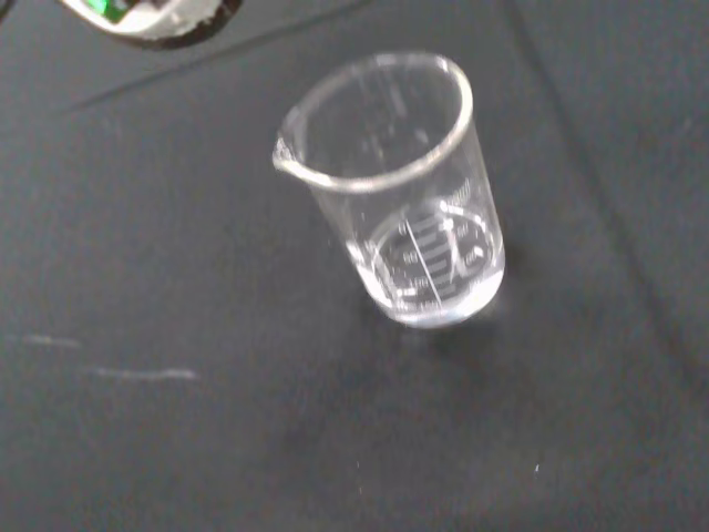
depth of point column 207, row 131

44.0 cm.

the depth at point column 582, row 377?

26.3 cm.

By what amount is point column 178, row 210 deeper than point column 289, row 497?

13.0 cm.

